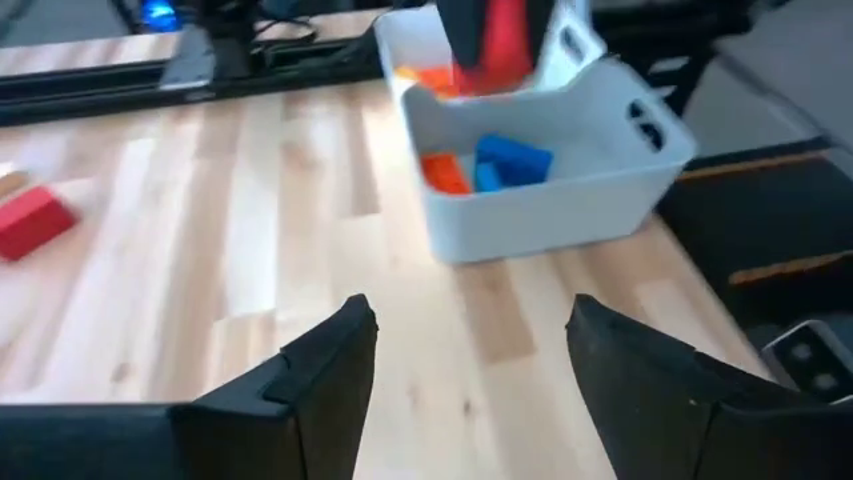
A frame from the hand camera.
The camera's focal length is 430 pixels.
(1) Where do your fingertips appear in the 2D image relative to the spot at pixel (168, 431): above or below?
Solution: The fingertips appear above the spot at pixel (168, 431) in the 2D image.
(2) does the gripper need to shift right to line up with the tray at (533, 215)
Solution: Yes
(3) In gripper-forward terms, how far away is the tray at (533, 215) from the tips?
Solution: 0.196 metres more.
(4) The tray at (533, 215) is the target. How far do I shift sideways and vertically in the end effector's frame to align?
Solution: It's 0.062 metres right and 0.029 metres down.
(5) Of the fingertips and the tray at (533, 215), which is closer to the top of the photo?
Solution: The tray at (533, 215) is nearer the top of the photo than the fingertips.
